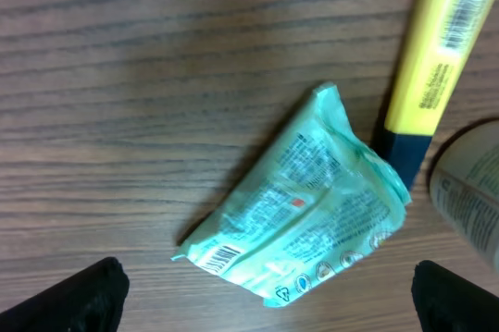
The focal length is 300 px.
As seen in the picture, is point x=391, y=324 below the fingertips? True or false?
true

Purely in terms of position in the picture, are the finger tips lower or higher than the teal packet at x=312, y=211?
lower

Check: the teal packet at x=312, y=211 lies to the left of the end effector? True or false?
false

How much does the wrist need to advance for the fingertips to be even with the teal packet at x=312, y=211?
approximately 5.2 cm

